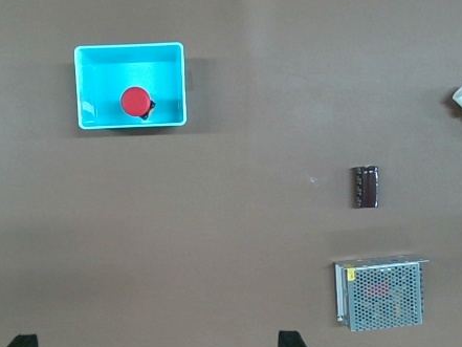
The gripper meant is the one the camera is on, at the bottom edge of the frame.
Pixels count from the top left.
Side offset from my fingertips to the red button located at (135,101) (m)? Maybe 0.06 meters to the left.
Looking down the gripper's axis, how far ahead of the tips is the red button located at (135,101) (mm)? Looks like 385 millimeters.
